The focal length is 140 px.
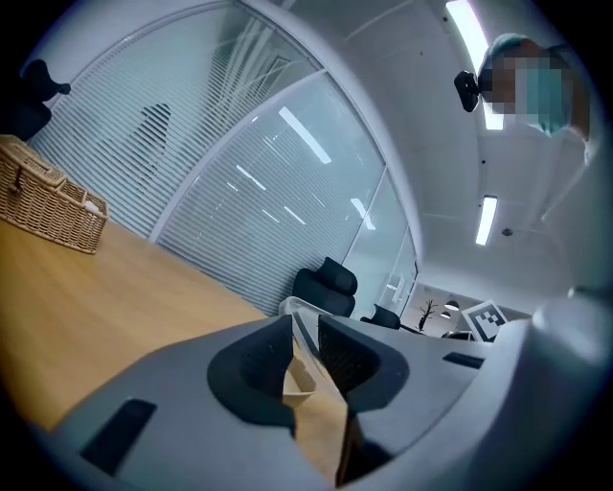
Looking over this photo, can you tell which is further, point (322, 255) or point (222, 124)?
point (322, 255)

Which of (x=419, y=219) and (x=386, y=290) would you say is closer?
(x=386, y=290)

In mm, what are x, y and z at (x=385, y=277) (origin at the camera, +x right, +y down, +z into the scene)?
(1069, 439, 1794)

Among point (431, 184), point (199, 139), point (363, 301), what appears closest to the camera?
point (199, 139)

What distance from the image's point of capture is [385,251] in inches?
65.19

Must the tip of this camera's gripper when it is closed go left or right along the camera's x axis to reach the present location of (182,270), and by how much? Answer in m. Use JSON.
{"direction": "left", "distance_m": 0.477}

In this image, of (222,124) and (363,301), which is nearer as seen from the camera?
(222,124)

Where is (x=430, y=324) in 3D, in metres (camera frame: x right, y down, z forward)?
(3.388, 2.173, 2.939)

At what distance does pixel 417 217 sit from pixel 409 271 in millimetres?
1112

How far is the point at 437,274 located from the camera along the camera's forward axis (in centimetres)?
298.8

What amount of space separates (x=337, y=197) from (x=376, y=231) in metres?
0.693

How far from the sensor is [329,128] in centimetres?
88.7

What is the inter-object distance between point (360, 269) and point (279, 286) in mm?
858

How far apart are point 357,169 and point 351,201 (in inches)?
12.02

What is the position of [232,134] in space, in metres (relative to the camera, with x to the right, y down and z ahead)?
(-0.356, -0.531, 0.550)

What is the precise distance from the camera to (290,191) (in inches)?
31.81

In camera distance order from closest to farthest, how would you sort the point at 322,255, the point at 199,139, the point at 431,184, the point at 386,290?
1. the point at 199,139
2. the point at 322,255
3. the point at 386,290
4. the point at 431,184

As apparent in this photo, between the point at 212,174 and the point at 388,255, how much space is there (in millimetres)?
1957

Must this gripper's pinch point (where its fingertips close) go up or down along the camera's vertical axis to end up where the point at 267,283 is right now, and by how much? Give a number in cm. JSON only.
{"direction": "down", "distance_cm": 16.9}

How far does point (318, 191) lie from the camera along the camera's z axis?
922 mm

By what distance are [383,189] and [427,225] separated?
2.567m

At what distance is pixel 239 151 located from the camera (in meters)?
0.605

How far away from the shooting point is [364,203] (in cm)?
123.7

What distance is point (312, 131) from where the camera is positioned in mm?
814

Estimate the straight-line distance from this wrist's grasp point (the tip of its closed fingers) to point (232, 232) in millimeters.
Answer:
674

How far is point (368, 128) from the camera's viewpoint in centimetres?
112.7

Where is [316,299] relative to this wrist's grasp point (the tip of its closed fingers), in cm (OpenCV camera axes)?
(5.7, 29.7, 78.6)
